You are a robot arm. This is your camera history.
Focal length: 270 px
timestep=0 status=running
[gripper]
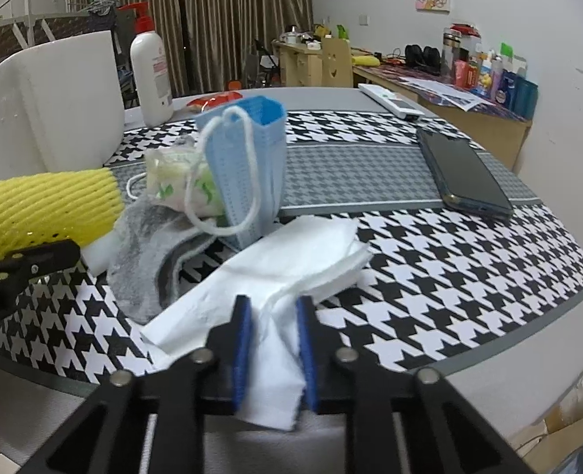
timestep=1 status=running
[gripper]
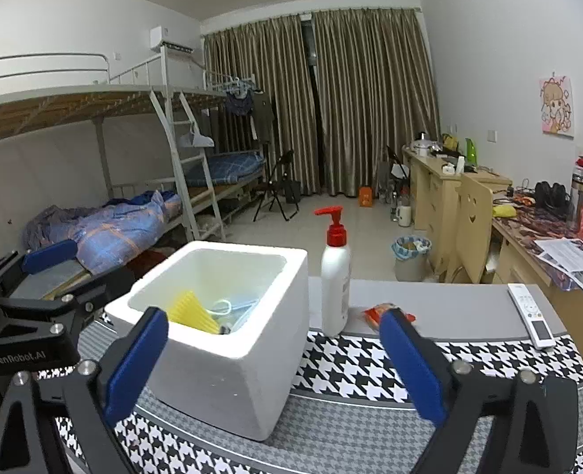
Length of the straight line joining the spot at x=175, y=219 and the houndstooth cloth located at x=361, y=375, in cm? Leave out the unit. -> 196.8
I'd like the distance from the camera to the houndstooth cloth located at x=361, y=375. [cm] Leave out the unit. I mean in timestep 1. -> 32.9
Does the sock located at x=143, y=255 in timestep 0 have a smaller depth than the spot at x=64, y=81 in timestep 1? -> yes
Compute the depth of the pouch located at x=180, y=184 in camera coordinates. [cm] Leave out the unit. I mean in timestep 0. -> 11.9
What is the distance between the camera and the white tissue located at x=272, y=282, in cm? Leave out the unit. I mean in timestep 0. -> 12.3
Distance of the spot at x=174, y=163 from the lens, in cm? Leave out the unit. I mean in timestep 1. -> 177.5
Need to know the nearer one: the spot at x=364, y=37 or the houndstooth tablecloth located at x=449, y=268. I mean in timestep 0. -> houndstooth tablecloth located at x=449, y=268
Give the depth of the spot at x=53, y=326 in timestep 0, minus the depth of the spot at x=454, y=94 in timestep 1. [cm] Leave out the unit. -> -218.5
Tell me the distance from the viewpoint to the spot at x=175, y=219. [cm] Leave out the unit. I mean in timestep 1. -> 199.3
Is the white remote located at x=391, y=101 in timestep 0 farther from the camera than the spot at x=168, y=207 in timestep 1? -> no
